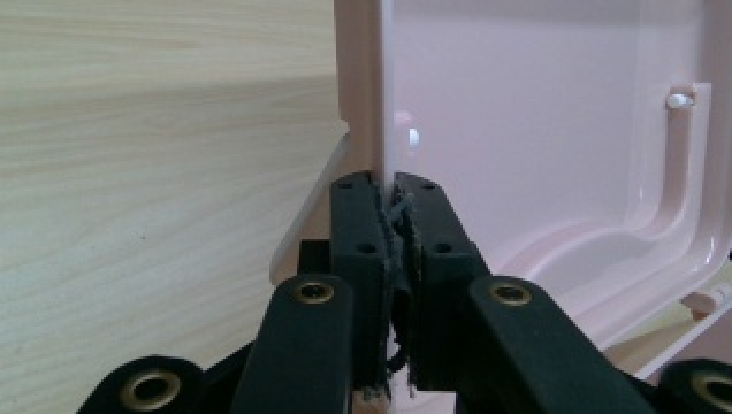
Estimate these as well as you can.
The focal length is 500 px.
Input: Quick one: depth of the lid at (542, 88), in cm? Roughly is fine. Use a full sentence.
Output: Along the camera's viewing axis, the lid at (542, 88) is 22 centimetres out.
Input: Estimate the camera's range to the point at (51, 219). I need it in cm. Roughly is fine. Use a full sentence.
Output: Relative to the camera, the point at (51, 219) sits at a depth of 23 centimetres.
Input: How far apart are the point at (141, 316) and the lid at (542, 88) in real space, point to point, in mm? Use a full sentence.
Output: The distance from the point at (141, 316) to the lid at (542, 88) is 208 millimetres.
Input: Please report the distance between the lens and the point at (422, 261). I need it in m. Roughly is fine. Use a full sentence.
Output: The point at (422, 261) lies at roughly 0.08 metres from the camera.
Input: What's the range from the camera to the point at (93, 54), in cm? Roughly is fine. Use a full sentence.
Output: From the lens, the point at (93, 54) is about 29 centimetres away.
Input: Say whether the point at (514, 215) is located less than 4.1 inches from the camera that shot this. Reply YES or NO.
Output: NO
